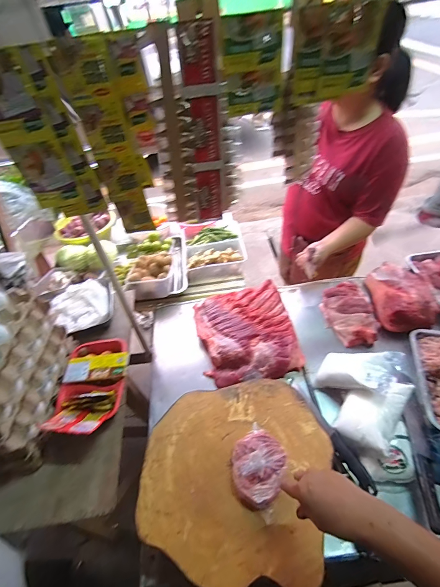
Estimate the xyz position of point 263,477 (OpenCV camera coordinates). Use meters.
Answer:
(0.088, 0.370, 0.583)

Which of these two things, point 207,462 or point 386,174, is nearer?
point 207,462

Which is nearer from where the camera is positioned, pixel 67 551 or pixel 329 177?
pixel 329 177

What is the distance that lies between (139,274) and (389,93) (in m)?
1.00

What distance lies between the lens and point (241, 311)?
0.98 metres

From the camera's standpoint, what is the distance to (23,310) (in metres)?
0.60

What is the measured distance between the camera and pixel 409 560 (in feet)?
1.06

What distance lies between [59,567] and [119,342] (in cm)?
98.5

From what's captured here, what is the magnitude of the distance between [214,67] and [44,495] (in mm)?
820

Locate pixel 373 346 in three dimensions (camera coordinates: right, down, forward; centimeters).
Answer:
(48.3, 16.6, 91.3)

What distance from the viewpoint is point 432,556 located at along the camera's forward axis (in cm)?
31.9

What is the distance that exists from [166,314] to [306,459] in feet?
2.13

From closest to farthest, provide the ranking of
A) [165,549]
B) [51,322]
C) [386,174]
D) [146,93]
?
[146,93], [165,549], [51,322], [386,174]

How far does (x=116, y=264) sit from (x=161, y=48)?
952 mm

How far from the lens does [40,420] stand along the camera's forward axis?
0.62 m

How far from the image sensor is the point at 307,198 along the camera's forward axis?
1080 mm

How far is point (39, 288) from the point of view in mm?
1120

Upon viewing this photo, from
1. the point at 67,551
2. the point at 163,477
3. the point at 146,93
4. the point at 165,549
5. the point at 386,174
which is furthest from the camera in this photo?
the point at 67,551

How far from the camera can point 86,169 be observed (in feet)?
1.67

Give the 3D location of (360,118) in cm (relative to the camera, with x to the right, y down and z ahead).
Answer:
(43.7, -54.4, 90.3)

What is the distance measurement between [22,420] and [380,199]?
1139mm

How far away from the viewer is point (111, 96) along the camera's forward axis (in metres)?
0.43
